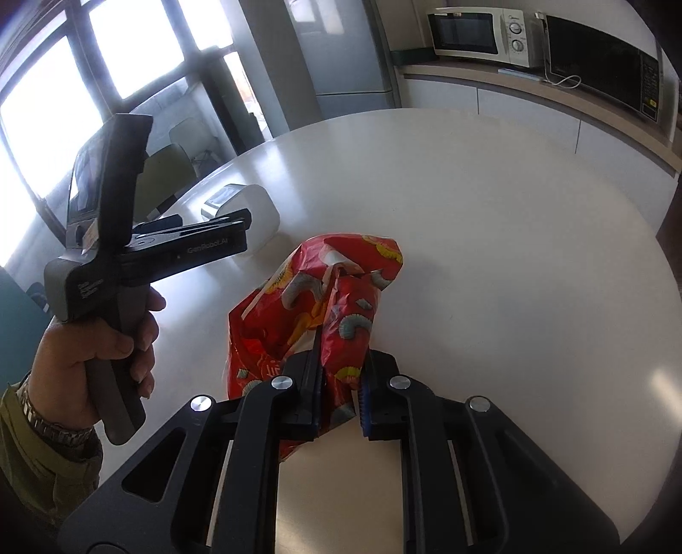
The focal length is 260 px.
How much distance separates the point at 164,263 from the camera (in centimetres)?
11.9

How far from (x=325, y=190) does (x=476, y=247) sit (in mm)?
204

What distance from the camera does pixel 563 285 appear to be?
0.15 meters

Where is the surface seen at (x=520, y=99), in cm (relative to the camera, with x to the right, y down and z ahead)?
(61.2, -58.0, 59.8)

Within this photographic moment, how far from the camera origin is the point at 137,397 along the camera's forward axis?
0.399 feet

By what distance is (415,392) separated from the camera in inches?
2.97

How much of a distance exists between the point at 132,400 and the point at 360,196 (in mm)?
296

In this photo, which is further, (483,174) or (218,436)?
(483,174)

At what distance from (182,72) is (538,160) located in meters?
2.08

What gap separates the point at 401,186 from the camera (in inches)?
11.37

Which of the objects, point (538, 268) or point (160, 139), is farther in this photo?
point (160, 139)

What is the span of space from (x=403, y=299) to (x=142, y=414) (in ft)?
0.68

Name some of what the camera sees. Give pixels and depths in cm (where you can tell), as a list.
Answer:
- round white table [512, 239]: 19.7 cm
- crumpled red snack bag [324, 298]

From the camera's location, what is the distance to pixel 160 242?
11.7cm

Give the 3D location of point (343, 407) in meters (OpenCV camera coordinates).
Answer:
(0.001, 0.048, 0.084)

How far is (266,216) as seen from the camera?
0.26 meters

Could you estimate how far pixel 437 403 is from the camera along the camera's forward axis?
0.07 meters

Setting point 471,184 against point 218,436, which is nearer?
point 218,436
